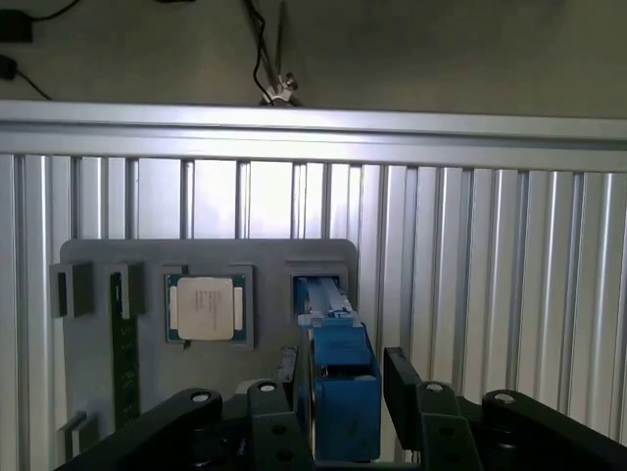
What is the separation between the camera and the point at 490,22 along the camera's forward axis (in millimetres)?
1083

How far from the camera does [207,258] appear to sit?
26.5 cm

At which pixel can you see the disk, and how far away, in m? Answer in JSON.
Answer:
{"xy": [344, 387], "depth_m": 0.113}

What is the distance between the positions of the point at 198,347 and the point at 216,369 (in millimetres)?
20

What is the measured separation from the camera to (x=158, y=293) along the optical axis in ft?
0.87

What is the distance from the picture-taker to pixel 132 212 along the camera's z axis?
27.3cm

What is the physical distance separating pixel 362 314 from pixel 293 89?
1.926 feet

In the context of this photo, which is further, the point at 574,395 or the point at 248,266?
the point at 574,395

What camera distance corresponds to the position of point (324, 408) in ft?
0.37

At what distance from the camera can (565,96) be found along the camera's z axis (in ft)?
3.59

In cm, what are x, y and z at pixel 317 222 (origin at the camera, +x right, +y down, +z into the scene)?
(0.4, -1.2, 27.3)

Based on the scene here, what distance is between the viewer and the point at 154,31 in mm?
1071

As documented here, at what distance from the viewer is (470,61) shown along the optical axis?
1084 mm

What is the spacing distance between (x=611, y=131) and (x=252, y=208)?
26.0 centimetres

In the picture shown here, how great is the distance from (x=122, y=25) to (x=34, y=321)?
108.6 cm

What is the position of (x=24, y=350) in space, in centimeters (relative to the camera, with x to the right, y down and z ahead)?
(-20.7, 8.0, 27.4)

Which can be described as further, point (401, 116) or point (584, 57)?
point (584, 57)

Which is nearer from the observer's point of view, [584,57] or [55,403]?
[55,403]
